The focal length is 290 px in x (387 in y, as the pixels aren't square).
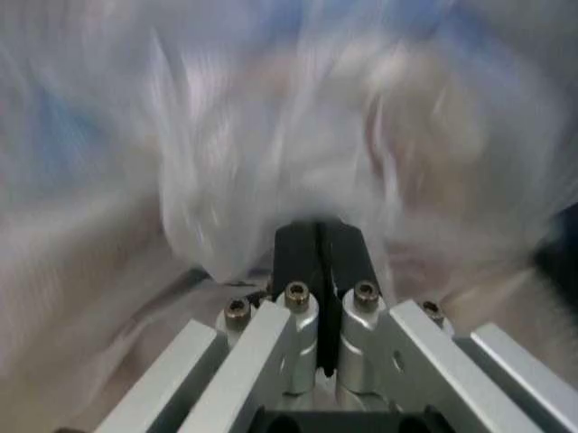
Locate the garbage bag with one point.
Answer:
(270, 162)

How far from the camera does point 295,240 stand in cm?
9.5
